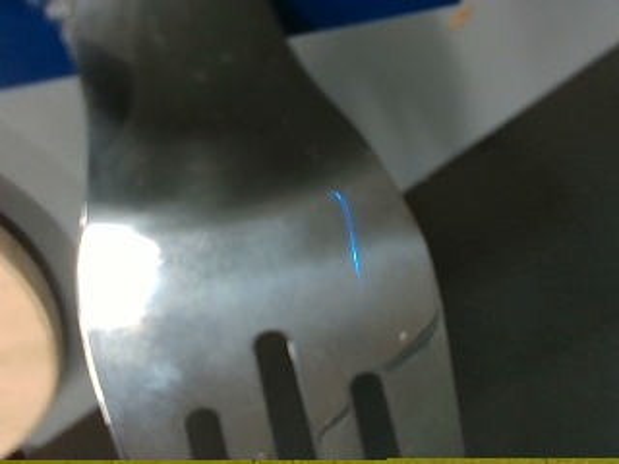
Query: Give me the depth of the surface at (335, 93). Use cm.
Result: 14
Query: Give me the depth of the surface at (600, 329). Use cm.
Result: 27
Query: Give me the depth of the surface at (561, 350). Use cm.
Result: 28
Query: Give me the depth of the surface at (393, 84). Use cm.
Result: 14
